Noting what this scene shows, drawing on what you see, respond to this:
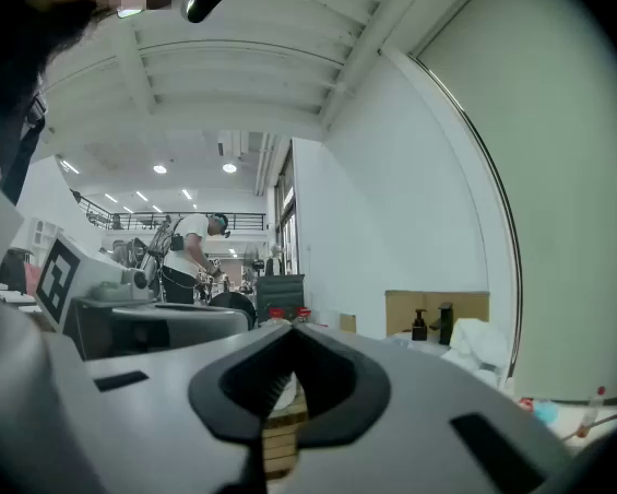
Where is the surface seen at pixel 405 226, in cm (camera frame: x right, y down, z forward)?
(56.2, -11.3, 88.3)

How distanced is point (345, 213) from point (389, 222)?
0.51 meters

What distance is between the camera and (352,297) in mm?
1357

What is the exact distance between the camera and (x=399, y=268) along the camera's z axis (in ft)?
3.04

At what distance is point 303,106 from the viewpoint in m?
1.48

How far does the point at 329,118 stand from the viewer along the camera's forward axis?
1.49 meters

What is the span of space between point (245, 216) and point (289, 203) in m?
2.53

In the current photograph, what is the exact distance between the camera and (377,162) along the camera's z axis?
1051 millimetres

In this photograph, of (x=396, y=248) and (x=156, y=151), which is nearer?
(x=396, y=248)

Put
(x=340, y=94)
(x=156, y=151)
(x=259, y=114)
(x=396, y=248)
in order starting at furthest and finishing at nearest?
1. (x=156, y=151)
2. (x=259, y=114)
3. (x=340, y=94)
4. (x=396, y=248)

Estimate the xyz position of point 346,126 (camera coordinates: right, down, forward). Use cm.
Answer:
(38.2, -113.8, 134.1)

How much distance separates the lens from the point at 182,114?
1122 mm

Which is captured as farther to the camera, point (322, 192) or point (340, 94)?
point (322, 192)

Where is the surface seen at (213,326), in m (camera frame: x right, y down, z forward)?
(-0.066, 0.057, 0.099)

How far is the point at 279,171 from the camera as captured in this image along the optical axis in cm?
525.0

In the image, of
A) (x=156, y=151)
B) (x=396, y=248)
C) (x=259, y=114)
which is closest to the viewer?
(x=396, y=248)

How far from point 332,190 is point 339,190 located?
134mm

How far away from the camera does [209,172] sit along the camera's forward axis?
5.07 meters

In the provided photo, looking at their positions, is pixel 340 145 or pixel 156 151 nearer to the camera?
pixel 340 145

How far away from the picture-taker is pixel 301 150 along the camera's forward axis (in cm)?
255.4

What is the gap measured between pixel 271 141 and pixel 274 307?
4.46 m

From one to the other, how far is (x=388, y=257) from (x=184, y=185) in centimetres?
666.1

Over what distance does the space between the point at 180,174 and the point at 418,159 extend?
22.150 feet
